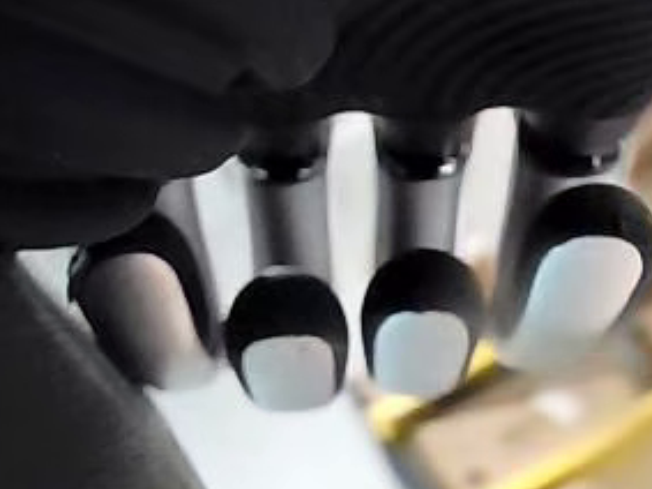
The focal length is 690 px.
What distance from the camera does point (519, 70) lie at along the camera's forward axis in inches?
3.26

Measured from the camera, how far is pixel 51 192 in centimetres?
6.8

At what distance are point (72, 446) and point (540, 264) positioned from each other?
7.2 cm

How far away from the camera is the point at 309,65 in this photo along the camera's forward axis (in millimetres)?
69

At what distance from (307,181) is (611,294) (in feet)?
0.16

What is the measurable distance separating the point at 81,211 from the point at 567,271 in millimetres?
67

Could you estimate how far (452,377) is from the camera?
116 mm

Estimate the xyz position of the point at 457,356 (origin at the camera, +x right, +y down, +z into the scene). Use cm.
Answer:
(2.2, 1.8, 11.3)

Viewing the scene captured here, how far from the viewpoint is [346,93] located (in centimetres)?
8.7

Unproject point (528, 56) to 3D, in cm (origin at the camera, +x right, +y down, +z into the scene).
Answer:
(2.2, -2.0, 8.1)

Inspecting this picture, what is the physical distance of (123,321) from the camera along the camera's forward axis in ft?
0.30

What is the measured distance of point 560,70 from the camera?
3.31 inches

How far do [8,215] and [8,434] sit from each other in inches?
0.94

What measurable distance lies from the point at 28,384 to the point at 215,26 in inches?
1.27

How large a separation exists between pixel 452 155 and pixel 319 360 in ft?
0.12

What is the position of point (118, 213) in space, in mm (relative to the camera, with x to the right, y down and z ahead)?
(-22, -3, 74)

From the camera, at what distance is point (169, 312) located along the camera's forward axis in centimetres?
9.6

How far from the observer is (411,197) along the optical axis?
11.5 centimetres
